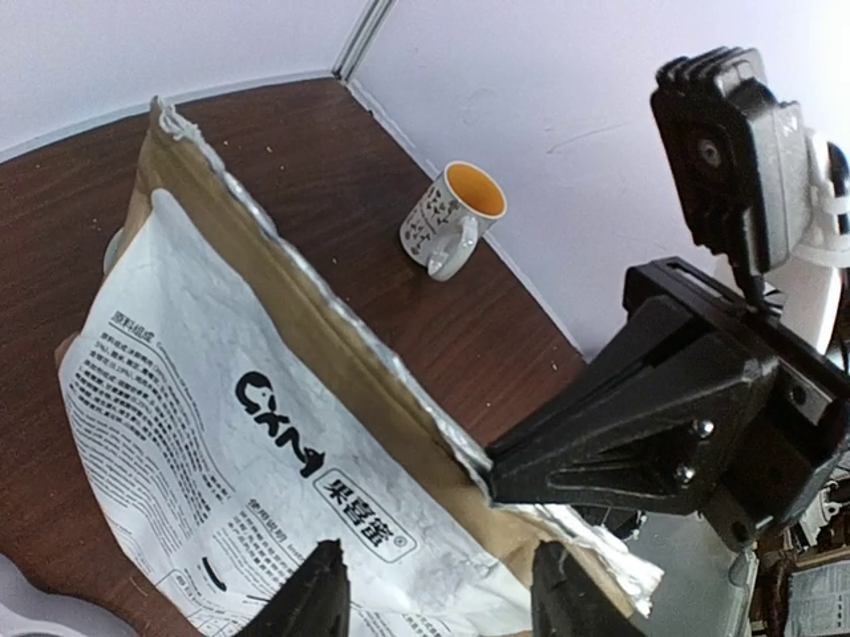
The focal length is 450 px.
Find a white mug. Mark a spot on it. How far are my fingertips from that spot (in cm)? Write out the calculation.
Where the fingertips would meet: at (440, 563), depth ~ 9.3 cm
White mug: at (446, 244), depth ~ 51.0 cm
Forward = object depth - fingertip depth = 51.0 - 9.3 = 41.7 cm
Right of the fingertips ~ 1.1 cm
Down from the fingertips ~ -15.4 cm
Straight-line distance = sqrt(forward**2 + right**2 + down**2) = sqrt(41.7**2 + 1.1**2 + (-15.4)**2) = 44.5 cm
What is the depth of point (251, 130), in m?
0.522
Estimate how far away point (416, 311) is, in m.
0.530
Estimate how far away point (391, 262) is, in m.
0.545
